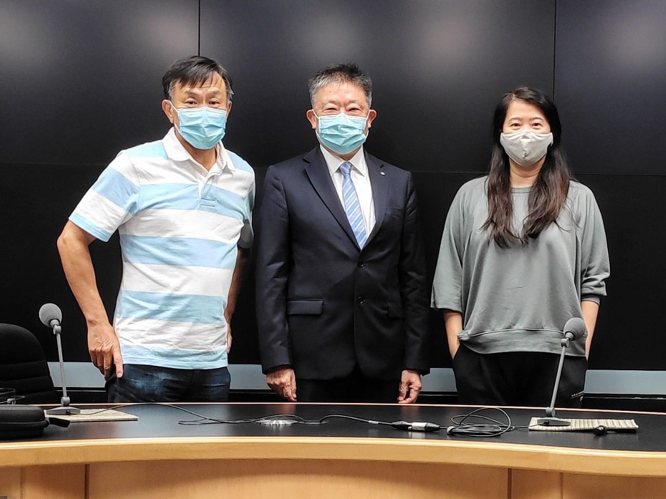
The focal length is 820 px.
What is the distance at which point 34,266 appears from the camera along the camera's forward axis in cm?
340

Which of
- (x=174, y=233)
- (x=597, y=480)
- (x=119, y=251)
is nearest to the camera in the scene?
(x=597, y=480)

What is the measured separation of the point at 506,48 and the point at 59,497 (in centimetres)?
259

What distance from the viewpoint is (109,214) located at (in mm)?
2611

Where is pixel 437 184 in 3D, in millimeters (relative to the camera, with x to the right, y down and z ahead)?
(438, -275, 3453)

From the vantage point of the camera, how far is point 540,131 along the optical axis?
290 centimetres

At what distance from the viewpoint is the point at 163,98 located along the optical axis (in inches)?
135

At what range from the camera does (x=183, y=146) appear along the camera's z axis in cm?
275

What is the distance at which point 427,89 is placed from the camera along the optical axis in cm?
345

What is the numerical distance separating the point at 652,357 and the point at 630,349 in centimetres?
9

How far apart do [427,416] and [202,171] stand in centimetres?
119

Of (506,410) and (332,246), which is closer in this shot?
(506,410)

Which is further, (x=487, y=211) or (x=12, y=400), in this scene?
(x=487, y=211)

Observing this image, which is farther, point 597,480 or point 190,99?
point 190,99

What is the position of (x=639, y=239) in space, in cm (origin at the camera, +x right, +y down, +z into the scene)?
(128, -4, 344)

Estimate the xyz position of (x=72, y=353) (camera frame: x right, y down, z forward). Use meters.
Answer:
(-1.09, 0.43, 3.43)

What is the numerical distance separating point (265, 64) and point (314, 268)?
3.41 feet

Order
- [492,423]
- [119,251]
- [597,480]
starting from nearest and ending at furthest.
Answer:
[597,480] → [492,423] → [119,251]

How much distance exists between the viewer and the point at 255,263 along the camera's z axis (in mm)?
3314

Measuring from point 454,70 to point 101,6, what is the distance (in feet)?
4.87

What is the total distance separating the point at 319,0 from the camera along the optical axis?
3427mm

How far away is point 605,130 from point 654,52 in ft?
1.25

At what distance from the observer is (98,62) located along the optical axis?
11.1ft
